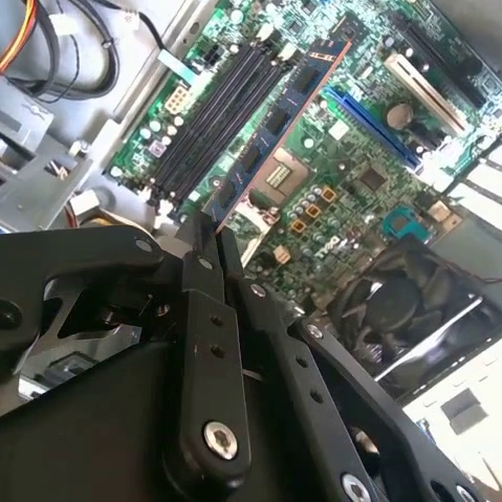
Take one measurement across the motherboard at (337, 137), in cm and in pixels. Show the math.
Real size: about 25.4 cm
Edge pixels: (196, 40), (460, 222)
Size in pixels = sqrt((460 - 196)^2 + (222 - 40)^2) = 321 px
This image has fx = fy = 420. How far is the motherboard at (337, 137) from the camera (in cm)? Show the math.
Distance = focal length * real size / size in pixels = 420 * 25.4 / 321 = 33.2 cm
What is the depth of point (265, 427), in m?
0.077
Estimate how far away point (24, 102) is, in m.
0.281
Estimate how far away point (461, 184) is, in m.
0.351
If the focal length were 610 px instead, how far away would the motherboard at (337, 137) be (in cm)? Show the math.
Distance = focal length * real size / size in pixels = 610 * 25.4 / 321 = 48.3 cm
